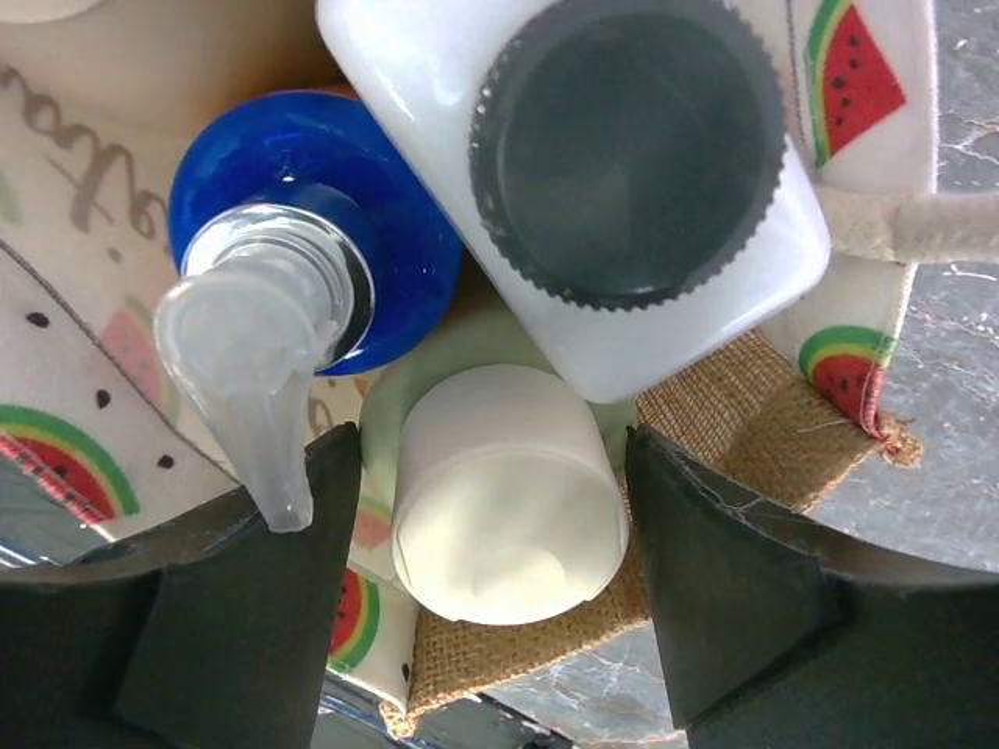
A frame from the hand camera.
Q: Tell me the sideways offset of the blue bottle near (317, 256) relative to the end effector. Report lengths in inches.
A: Looks like 1.0 in left.
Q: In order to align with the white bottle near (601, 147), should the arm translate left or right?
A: My answer: right.
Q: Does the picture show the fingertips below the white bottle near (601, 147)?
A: Yes.
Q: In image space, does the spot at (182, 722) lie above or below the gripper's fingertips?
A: The spot at (182, 722) appears below the gripper's fingertips in the image.
